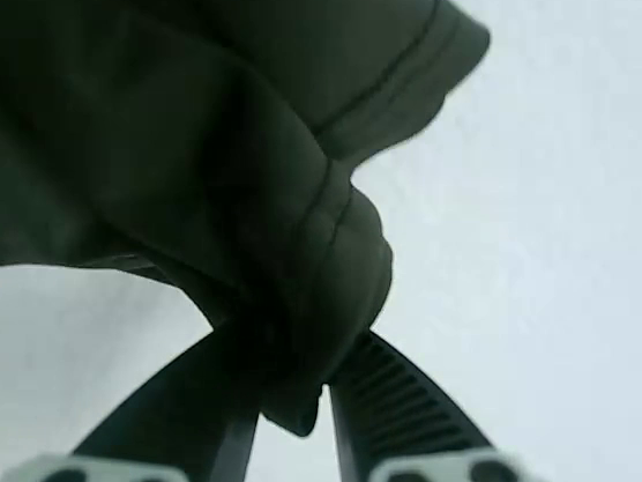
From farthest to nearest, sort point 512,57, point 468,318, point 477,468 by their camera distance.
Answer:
point 468,318 > point 512,57 > point 477,468

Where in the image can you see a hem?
(326, 229)

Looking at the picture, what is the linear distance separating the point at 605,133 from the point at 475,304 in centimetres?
6.9

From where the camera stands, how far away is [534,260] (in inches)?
7.02

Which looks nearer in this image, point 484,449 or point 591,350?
point 484,449

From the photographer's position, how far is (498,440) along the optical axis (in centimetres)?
20.4

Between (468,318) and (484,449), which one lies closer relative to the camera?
(484,449)

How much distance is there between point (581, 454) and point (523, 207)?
0.366 ft

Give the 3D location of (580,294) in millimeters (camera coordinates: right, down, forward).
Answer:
(92, 19, 185)

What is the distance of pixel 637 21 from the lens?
15.4cm

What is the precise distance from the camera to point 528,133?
0.163 m

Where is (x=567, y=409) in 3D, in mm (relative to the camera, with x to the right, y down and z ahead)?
(95, 65, 201)

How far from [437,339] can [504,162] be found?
0.066 m

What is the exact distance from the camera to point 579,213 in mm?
174

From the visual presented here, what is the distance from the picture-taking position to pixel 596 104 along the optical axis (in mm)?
161

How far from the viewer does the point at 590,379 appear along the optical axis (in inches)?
7.78

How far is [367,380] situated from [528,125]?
10.2 centimetres

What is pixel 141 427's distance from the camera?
0.282ft
